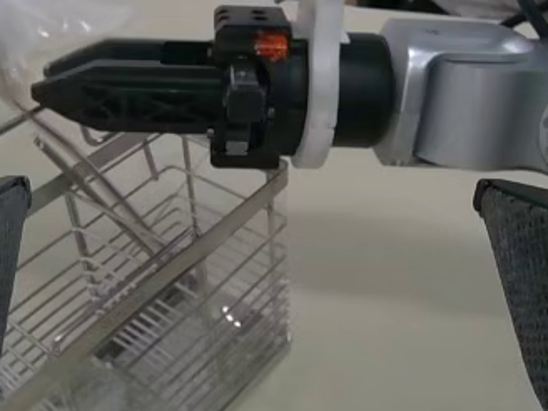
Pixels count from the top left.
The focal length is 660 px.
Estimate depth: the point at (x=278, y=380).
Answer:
14.6 inches
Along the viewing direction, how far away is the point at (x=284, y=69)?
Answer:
9.5 inches
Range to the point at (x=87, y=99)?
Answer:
9.4 inches
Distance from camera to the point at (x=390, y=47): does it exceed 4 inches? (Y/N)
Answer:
Y
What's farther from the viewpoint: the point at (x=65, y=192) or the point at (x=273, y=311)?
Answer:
The point at (x=273, y=311)
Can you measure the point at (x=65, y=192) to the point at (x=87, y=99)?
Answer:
2.2 inches
